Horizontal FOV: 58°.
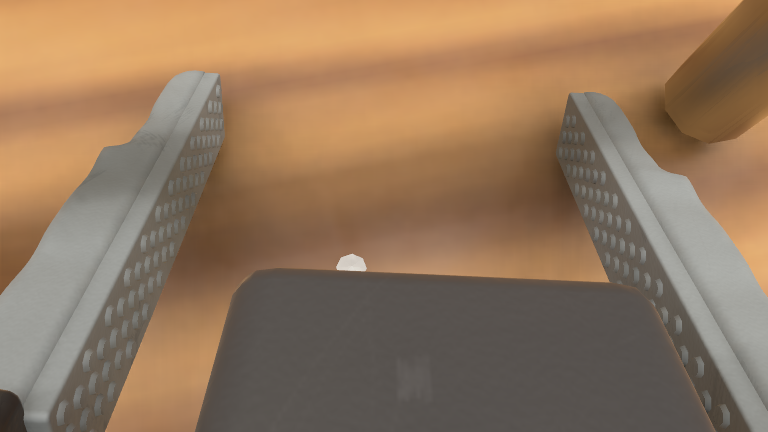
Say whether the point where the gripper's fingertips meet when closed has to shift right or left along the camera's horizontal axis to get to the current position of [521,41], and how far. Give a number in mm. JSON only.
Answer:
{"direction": "right", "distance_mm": 34}

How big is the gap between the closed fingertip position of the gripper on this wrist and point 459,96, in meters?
0.021

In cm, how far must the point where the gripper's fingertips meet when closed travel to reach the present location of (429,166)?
1.6

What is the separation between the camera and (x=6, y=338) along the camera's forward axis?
86mm

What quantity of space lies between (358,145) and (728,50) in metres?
0.084

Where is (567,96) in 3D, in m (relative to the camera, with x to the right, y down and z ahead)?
(0.047, -0.031, 0.178)

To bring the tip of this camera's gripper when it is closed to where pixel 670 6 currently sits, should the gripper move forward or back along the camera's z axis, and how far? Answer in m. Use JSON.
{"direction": "forward", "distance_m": 0.020}

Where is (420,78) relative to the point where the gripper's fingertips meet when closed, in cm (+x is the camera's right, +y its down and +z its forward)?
(0.7, -1.1, 1.1)

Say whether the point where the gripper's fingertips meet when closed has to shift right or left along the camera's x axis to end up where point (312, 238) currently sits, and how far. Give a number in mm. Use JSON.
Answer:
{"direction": "left", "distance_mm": 19}

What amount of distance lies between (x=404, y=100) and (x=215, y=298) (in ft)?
0.220

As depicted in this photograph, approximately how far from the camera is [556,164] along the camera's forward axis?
0.173 meters

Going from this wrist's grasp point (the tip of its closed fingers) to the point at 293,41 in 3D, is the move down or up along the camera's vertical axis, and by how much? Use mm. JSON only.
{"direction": "up", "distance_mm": 21}

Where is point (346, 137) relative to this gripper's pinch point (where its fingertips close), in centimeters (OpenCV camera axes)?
(-1.2, 0.5, 0.6)

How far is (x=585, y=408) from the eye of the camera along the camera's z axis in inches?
1.63

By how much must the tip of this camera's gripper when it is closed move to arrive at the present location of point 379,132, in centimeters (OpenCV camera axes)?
(-0.3, 0.4, 0.7)

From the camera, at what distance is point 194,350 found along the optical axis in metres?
0.157

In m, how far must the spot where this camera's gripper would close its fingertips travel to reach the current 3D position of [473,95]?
0.024

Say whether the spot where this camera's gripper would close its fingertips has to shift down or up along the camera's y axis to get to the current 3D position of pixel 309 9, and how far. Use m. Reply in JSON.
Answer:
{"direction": "up", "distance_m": 0.030}

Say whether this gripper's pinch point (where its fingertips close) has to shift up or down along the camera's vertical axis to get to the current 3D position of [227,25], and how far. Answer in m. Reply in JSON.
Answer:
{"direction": "up", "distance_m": 0.025}
